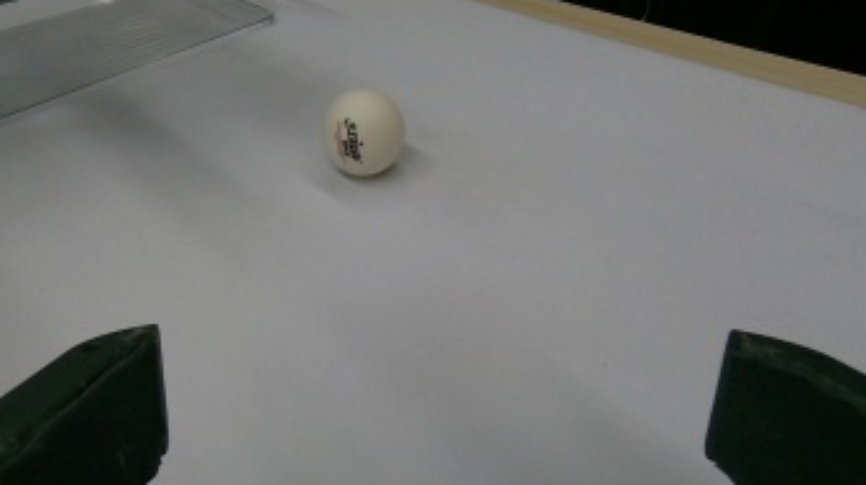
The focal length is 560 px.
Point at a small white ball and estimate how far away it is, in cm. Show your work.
Pixel: (364, 128)
Edges: (364, 90), (364, 174)
Size in the image = 174 − 90 = 84 px
Actual size ≈ 3.8 cm
Depth = focal length × actual size / size in the image = 560 × 3.8 / 84 = 25.3 cm
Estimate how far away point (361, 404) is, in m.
0.187
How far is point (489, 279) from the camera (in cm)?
22.5
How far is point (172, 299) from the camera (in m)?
0.226
